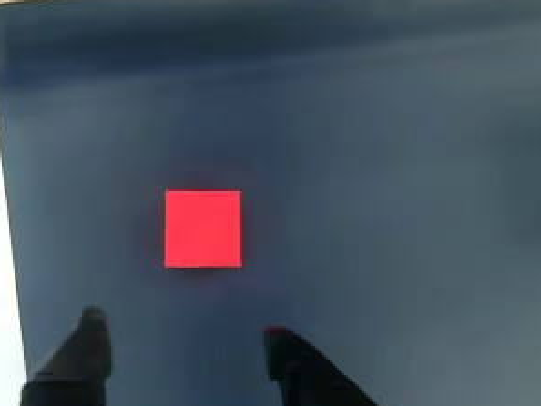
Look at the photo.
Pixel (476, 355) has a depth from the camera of 19 cm.
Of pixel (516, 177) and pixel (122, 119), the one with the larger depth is pixel (516, 177).
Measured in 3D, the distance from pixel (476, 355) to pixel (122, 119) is 16 cm.
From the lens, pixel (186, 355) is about 16 cm away.
